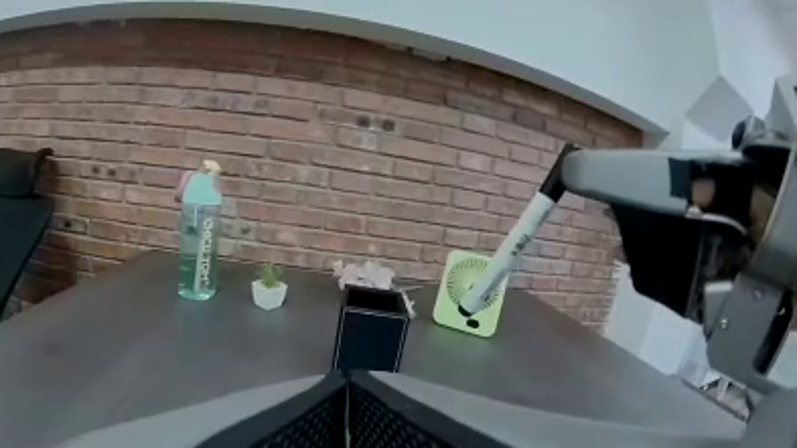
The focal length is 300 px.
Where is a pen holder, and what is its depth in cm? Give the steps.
Position in the image: (374, 327)
Edge pixels: (337, 326), (407, 337)
Size in pixels = sqrt((407 - 337)^2 + (337 - 326)^2) = 71 px
Physical size: about 9.1 cm
Distance = focal length * physical size / size in pixels = 300 * 9.1 / 71 = 38.5 cm
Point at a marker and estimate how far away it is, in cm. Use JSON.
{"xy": [510, 250], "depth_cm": 19.6}
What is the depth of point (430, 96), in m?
0.864
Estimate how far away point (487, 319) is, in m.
0.595
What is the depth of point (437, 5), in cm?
69.5
